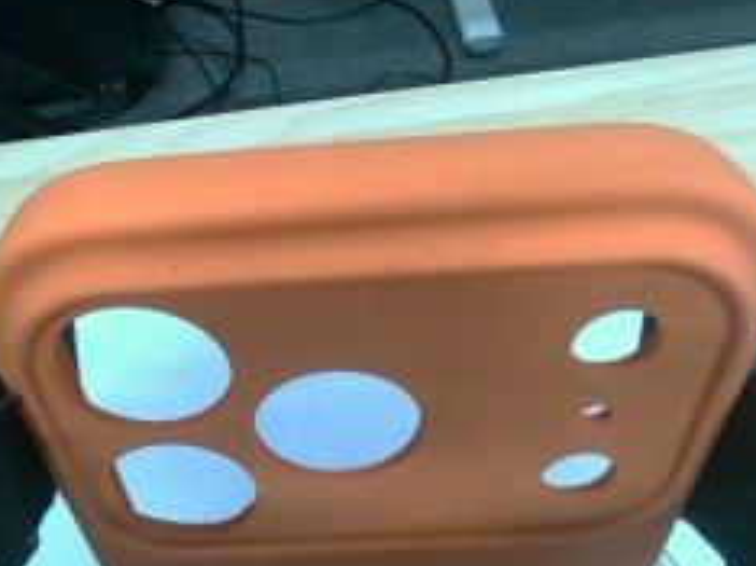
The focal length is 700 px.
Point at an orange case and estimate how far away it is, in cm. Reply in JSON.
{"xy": [415, 260], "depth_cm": 5.9}
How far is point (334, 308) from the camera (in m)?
0.06
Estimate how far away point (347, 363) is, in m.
0.07
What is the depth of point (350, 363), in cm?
6.7
